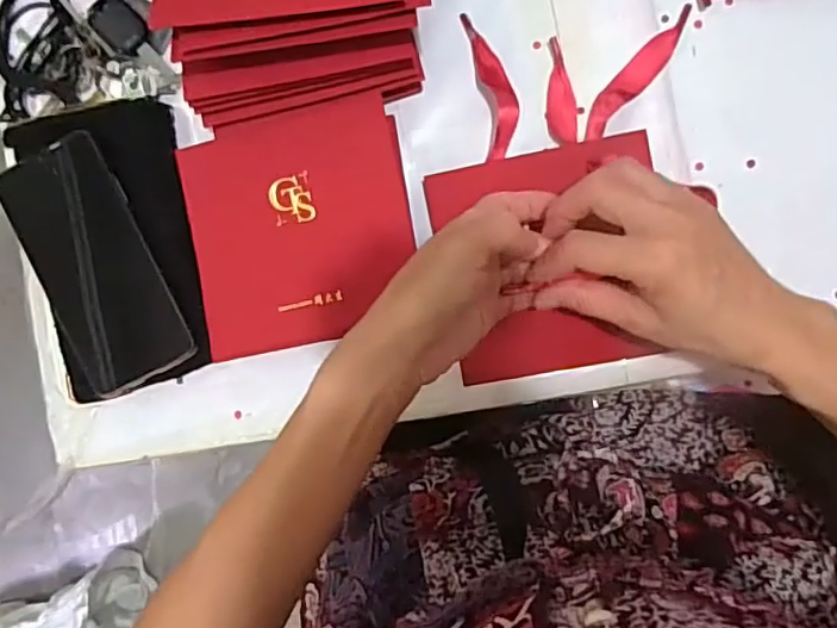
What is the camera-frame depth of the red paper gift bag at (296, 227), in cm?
42.8
